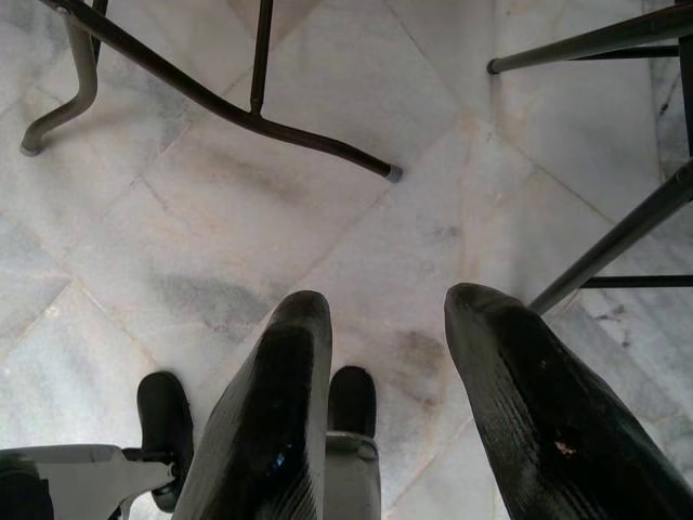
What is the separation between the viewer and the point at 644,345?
0.64 metres

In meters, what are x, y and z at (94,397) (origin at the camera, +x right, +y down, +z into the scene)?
(-0.384, 0.212, 0.662)

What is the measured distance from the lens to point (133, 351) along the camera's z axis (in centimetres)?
66.9

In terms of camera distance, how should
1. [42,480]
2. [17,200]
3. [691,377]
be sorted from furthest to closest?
1. [17,200]
2. [691,377]
3. [42,480]

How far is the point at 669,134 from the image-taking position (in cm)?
68.9

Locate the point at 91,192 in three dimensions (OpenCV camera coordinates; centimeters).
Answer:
(-42.4, -10.8, 72.1)

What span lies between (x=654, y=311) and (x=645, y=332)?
3.4cm

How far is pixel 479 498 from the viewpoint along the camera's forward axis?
0.61m

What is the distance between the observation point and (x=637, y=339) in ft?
2.10

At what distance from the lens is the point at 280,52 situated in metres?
0.74

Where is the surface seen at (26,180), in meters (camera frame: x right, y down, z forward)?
(-0.541, -0.130, 0.734)

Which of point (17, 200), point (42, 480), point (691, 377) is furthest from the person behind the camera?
point (17, 200)

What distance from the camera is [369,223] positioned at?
2.239 ft

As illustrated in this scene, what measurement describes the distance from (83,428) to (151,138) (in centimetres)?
46.8

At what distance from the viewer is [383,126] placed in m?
0.71

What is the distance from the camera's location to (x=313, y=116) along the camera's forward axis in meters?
0.71

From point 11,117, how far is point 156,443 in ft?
2.03

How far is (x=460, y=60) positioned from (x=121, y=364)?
0.73 meters

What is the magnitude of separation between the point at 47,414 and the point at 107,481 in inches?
12.39

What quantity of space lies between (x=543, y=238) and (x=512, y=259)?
5.7 centimetres

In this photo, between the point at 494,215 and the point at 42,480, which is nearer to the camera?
the point at 42,480

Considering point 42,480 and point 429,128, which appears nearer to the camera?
point 42,480

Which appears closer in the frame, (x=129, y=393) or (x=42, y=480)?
(x=42, y=480)
